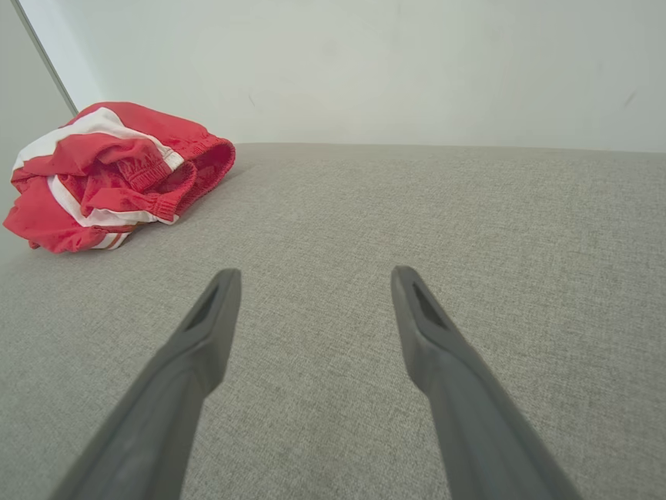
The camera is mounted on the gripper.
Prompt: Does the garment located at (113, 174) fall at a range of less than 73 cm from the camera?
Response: Yes

